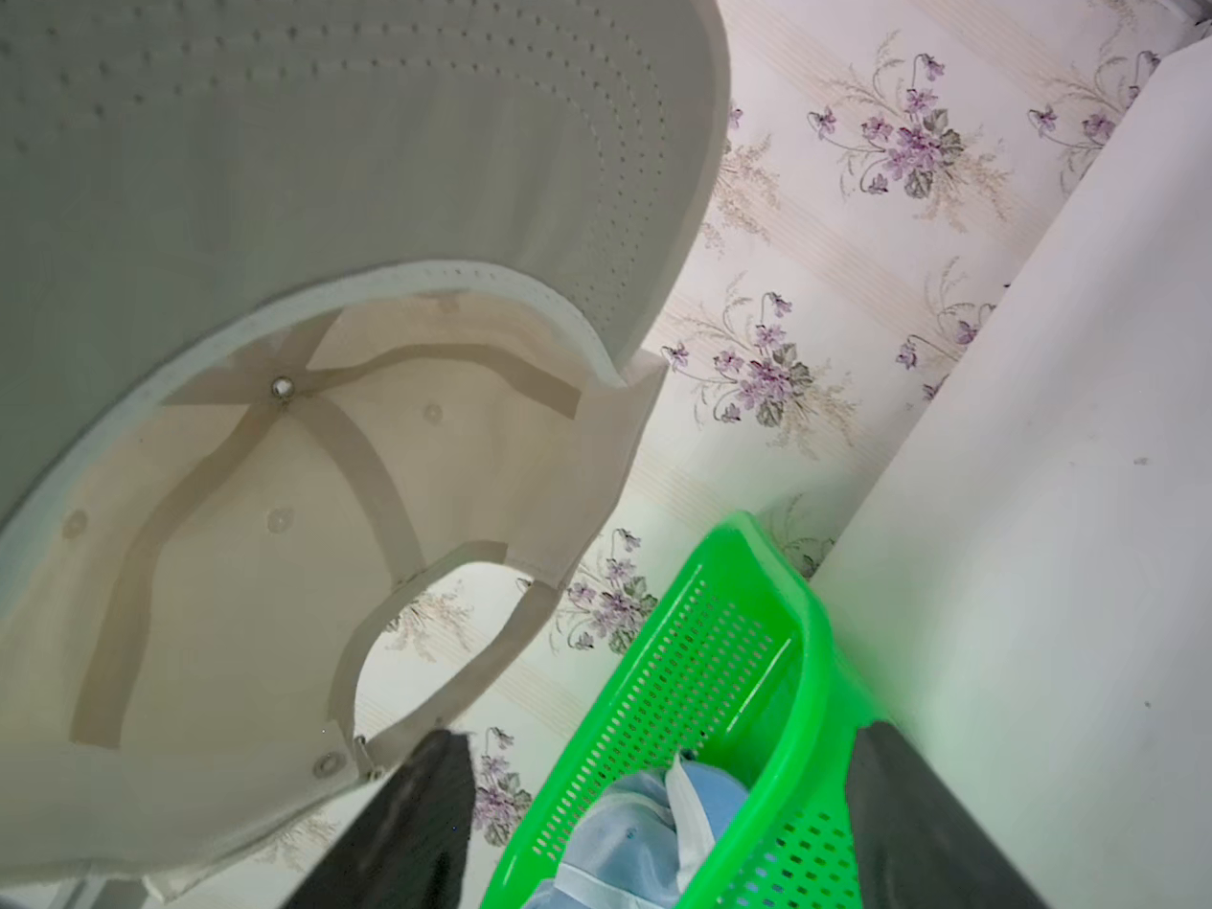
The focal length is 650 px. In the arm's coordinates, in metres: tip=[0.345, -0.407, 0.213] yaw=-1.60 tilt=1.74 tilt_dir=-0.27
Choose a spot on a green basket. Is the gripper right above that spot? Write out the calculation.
Green basket: at (734, 681)
Going straight down, the gripper lands at: (662, 753)
Offset right in the image: about -0.155 m, after correcting for the viewing angle (in raw pixels, the point is right of the landing spot)
Offset up in the image: about 0.373 m
Image right, in the arm's axes = (cos(yaw), sin(yaw)) = (cos(-1.60), sin(-1.60)) = (-0.029, -1.000)
Image up, in the arm's axes = (-sin(yaw), cos(yaw)) = (1.000, -0.029)
Move = offset right * image right + offset up * image up = -0.155 * (-0.029, -1.000) + 0.373 * (1.000, -0.029) = (0.377, 0.144) m
Goal = tip + move = (0.345, -0.407) + (0.377, 0.144) = (0.722, -0.263) m
Length of the move = sqrt(0.377^2 + 0.144^2) = 0.404 m
Lined up (within 0.02 m)? 0.404 >= 0.02, so no
